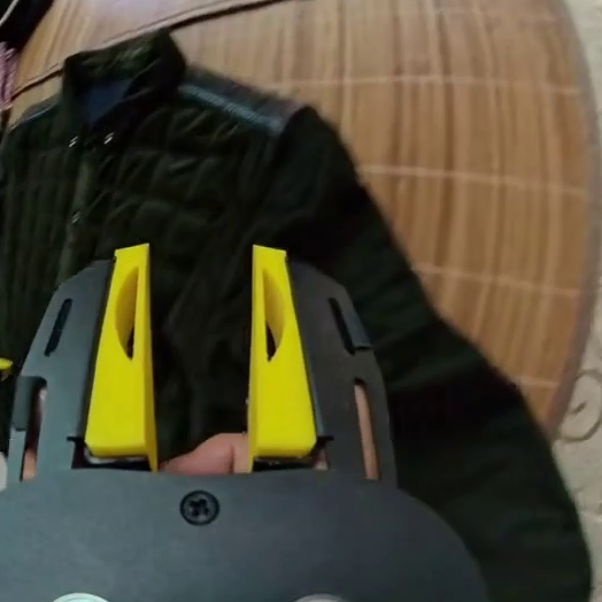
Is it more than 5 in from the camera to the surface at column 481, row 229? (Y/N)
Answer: Y
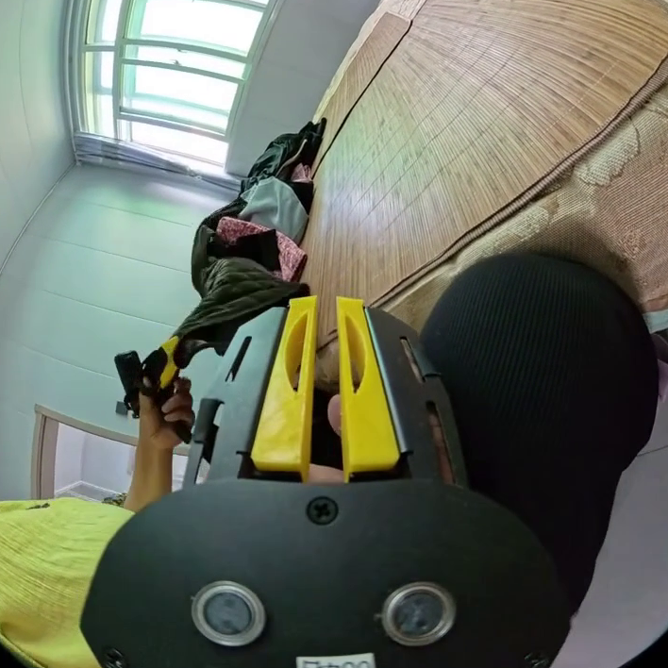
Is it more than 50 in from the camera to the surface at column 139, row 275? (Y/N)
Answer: Y
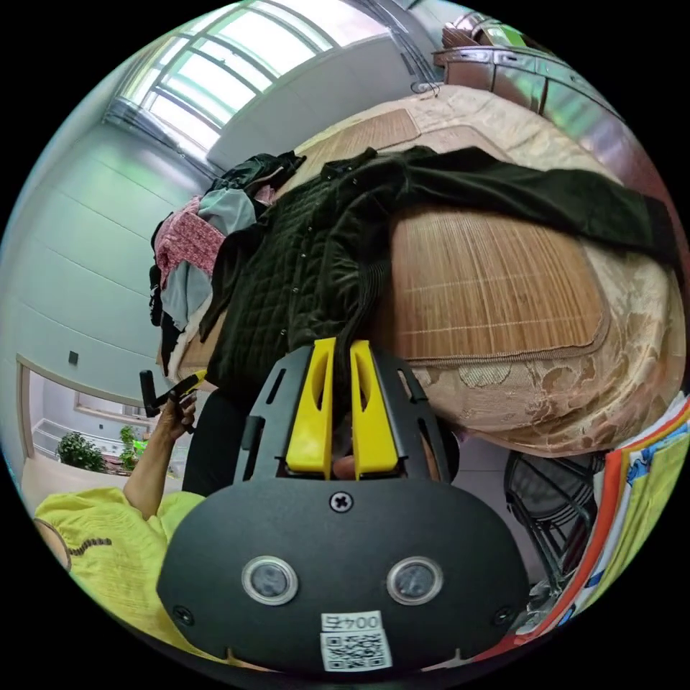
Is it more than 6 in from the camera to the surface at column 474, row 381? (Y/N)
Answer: Y
